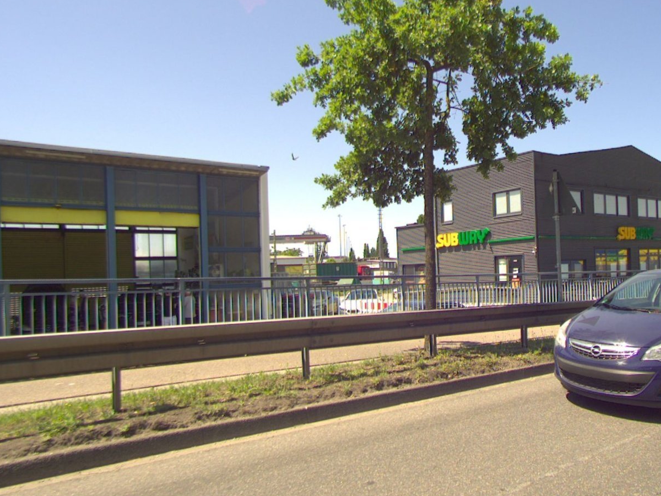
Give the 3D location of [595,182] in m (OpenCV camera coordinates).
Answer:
(13.81, -3.28, 27.17)

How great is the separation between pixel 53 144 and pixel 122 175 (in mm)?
2221

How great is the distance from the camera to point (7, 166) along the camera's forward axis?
707 inches

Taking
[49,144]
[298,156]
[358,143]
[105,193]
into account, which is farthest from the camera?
[298,156]

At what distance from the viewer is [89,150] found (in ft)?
60.1

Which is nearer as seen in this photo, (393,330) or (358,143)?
(393,330)

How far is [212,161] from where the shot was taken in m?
20.4

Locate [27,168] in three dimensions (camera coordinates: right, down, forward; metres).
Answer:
(-9.24, -2.33, 18.24)

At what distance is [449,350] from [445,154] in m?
3.07

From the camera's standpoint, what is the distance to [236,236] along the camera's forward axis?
79.2 ft

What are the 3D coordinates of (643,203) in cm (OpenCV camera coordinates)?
(1810, -249, 2982)

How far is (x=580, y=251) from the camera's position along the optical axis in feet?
85.8

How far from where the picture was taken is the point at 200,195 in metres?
20.9

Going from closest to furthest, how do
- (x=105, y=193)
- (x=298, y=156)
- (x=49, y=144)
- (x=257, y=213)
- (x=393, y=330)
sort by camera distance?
(x=393, y=330)
(x=49, y=144)
(x=105, y=193)
(x=257, y=213)
(x=298, y=156)

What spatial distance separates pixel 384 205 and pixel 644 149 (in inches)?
1090

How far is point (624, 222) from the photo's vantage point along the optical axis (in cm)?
2829

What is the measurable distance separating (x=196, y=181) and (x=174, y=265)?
11.3 meters

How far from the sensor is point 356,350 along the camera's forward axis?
901cm

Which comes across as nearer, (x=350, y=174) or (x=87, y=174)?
(x=350, y=174)

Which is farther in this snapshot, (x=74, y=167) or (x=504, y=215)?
(x=504, y=215)

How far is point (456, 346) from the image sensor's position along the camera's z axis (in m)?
8.69

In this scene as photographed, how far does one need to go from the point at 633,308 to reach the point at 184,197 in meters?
17.5

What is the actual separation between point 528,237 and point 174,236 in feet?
61.4
